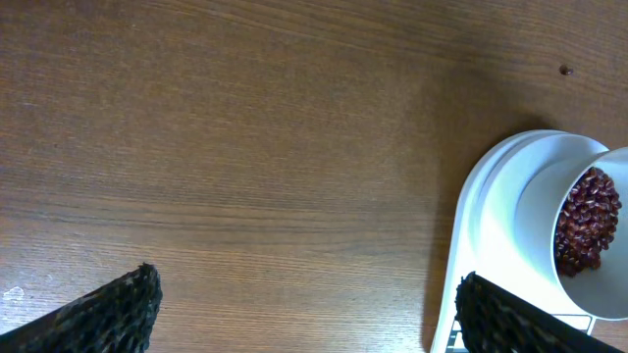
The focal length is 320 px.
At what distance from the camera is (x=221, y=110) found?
244 millimetres

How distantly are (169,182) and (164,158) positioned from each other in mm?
19

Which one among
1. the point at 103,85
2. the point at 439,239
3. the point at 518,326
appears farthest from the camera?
the point at 439,239

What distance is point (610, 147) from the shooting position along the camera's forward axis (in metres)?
0.305

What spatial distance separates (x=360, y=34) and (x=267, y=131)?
0.357 ft

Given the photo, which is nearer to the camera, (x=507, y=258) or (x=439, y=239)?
(x=507, y=258)

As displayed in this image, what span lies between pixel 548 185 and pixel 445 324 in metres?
0.141

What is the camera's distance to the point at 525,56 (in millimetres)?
282

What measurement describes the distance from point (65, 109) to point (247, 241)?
164 mm

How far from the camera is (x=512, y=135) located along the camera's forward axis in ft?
0.942

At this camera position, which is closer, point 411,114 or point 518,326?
point 518,326

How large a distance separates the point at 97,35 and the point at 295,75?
0.473ft

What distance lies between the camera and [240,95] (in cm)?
24.6

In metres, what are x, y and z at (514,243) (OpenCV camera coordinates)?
(0.156, 0.051, 0.246)

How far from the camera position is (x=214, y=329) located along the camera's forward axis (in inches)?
10.25

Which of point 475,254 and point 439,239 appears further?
point 439,239

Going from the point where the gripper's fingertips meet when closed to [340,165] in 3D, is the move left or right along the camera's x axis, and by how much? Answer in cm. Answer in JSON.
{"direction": "right", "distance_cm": 2.3}

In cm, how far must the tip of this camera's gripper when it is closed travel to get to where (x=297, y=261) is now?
17.5

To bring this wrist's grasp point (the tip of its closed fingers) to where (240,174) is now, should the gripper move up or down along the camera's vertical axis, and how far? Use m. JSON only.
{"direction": "up", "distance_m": 0.037}

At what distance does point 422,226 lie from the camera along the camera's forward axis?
281 millimetres

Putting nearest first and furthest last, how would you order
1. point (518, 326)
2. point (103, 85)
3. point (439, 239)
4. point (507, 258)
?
point (518, 326)
point (103, 85)
point (507, 258)
point (439, 239)

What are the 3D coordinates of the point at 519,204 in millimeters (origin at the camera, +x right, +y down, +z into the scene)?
(157, 21, 243)

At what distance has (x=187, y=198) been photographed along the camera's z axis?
0.247 metres

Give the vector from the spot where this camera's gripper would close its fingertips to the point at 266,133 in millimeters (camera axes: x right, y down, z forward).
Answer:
(-37, -68, 156)

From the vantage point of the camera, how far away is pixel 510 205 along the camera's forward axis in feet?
0.807

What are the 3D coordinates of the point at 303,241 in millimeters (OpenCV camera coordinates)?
(-9, 53, 265)

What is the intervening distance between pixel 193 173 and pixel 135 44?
102 mm
